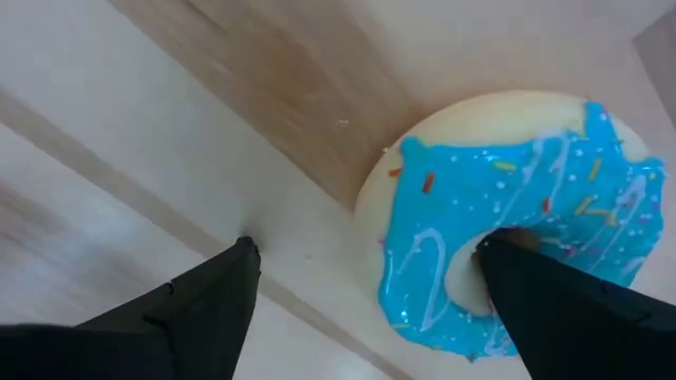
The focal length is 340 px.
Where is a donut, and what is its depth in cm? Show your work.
Position in the image: (522, 159)
Edges: (377, 293), (636, 135)
Size in pixels = sqrt((636 - 377)**2 + (293 - 135)**2) = 303 px
True size ~ 7.5 cm
Depth = focal length * true size / size in pixels = 340 * 7.5 / 303 = 8.4 cm
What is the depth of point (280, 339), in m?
0.133
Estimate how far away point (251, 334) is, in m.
0.130
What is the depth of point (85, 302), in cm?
11.6
